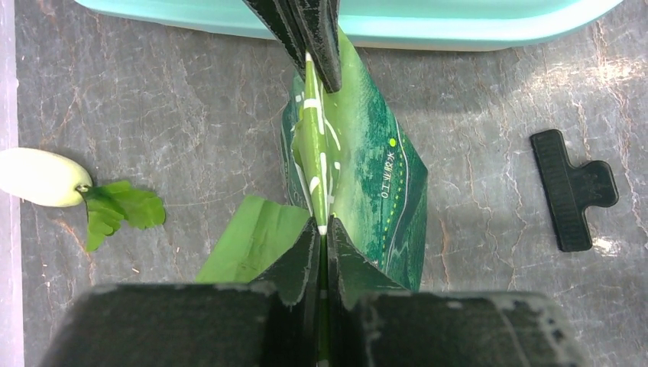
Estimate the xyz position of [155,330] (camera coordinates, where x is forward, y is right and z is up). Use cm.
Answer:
(3.1, -1.6, -1.4)

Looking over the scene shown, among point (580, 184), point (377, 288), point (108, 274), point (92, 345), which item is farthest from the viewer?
point (108, 274)

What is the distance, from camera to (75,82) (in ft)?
1.303

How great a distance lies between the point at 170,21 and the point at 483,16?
22.6 cm

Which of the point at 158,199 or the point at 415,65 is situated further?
the point at 158,199

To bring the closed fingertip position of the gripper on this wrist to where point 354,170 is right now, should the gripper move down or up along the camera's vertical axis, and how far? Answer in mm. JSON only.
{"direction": "up", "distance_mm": 25}

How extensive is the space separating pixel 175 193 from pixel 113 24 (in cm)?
21.3

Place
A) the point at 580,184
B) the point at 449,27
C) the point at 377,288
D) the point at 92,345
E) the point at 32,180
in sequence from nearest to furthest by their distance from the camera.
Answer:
1. the point at 92,345
2. the point at 377,288
3. the point at 449,27
4. the point at 580,184
5. the point at 32,180

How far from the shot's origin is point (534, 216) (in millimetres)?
279

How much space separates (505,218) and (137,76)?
0.412m

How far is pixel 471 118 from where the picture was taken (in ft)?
0.949

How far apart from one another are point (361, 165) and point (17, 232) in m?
0.501

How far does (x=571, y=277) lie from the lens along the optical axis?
0.897 ft

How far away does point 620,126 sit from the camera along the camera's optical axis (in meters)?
0.262

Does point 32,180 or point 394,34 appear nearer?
point 394,34

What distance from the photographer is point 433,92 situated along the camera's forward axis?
29.6 cm

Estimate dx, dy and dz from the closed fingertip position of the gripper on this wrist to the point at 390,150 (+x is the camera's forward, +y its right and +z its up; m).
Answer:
(0.029, 0.035, 0.037)

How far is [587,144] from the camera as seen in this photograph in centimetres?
26.8

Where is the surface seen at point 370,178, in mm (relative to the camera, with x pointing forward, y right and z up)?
(169, 21, 3)

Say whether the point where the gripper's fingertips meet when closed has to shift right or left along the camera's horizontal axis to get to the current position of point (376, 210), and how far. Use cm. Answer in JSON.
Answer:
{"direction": "right", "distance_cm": 2.6}

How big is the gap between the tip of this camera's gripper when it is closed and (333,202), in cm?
1.1

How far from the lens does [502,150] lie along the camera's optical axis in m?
0.284

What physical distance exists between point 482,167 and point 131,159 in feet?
1.232

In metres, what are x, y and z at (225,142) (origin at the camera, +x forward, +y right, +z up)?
(0.349, -0.109, 0.044)

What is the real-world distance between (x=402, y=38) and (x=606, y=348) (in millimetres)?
297

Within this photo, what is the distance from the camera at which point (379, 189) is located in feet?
0.566

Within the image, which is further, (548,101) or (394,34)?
(548,101)
